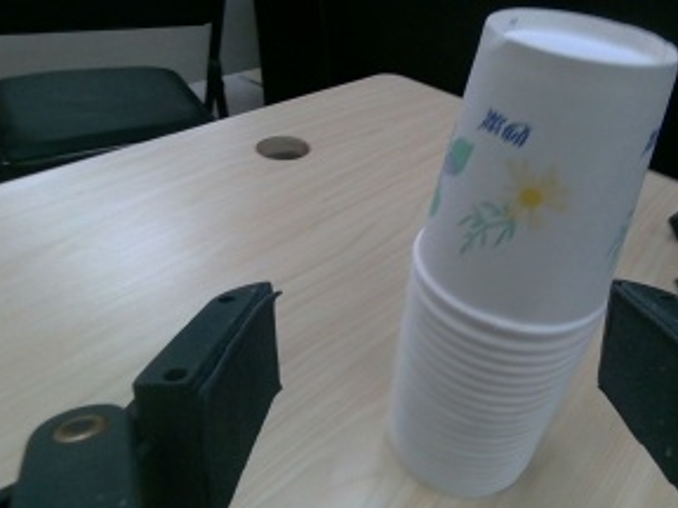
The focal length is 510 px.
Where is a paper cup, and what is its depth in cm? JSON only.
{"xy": [573, 74], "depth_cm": 12.2}
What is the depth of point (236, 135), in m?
0.478
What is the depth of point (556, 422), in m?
0.268
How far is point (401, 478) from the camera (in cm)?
23.5
